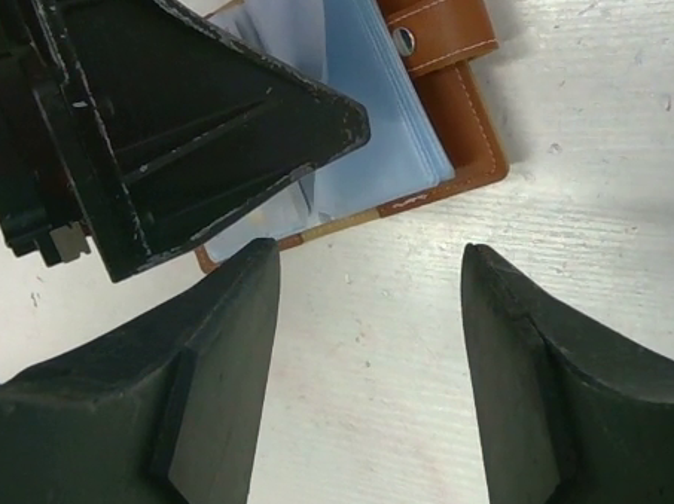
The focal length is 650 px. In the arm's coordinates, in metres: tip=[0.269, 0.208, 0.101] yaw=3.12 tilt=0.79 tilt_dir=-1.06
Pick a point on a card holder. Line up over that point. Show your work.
Card holder: pixel (439, 26)
Where the gripper would land: (478, 183)
Gap right in the picture ≈ -0.010 m
Gap up in the picture ≈ 0.053 m
Picture right, in the arm's axes = (cos(yaw), sin(yaw)) = (cos(3.12), sin(3.12)) = (-1.000, 0.022)
Picture up, in the arm's axes = (-sin(yaw), cos(yaw)) = (-0.022, -1.000)
Move = gap right × picture right + gap up × picture up = -0.010 × (-1.000, 0.022) + 0.053 × (-0.022, -1.000) = (0.009, -0.053) m
Target = tip + move = (0.269, 0.208) + (0.009, -0.053) = (0.278, 0.155) m
Distance to move = √(0.009² + (-0.053)²) = 0.054 m
Lined up before moving (within 0.02 m)? 0.054 ≥ 0.02, so no
